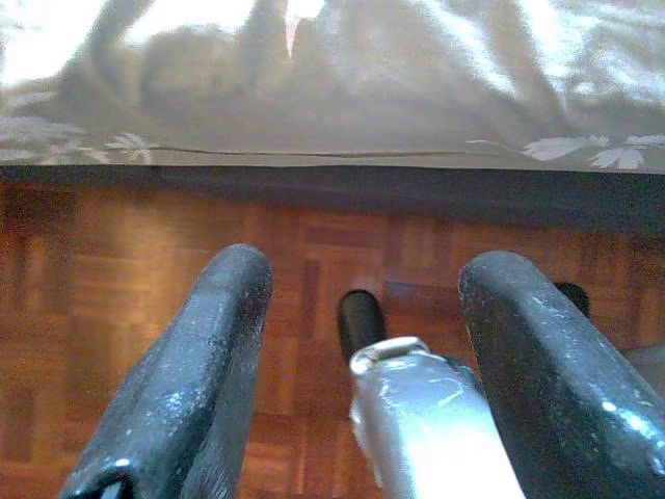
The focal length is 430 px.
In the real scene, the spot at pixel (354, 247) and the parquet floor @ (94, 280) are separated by 47.6 centimetres, point to point.
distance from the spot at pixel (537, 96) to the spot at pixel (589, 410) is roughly 24.8 centimetres
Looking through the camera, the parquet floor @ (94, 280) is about 74.2 centimetres away.
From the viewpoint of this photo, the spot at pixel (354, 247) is 73.0 centimetres away.
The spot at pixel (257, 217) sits 73.3 centimetres from the camera.
